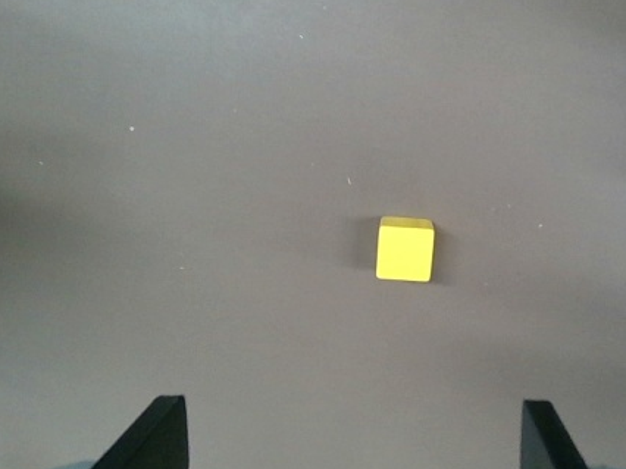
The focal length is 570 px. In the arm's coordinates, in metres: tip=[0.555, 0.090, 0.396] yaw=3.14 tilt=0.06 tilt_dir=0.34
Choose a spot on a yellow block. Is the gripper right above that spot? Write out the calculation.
Yellow block: pixel (404, 240)
Spot straight below the gripper: (406, 211)
Gap right in the picture ~ 0.001 m
Gap up in the picture ~ -0.020 m
Picture right, in the arm's axes = (cos(yaw), sin(yaw)) = (cos(3.14), sin(3.14)) = (-1.000, 0.002)
Picture up, in the arm's axes = (-sin(yaw), cos(yaw)) = (-0.002, -1.000)
Move = gap right * picture right + gap up * picture up = 0.001 * (-1.000, 0.002) + (-0.020) * (-0.002, -1.000) = (-0.001, 0.020) m
New position = tip + move = (0.555, 0.090) + (-0.001, 0.020) = (0.554, 0.110) m
Distance to move = sqrt((-0.001)**2 + 0.020**2) = 0.02002 m
Lined up (within 0.02 m)? 0.02002 >= 0.02, so no
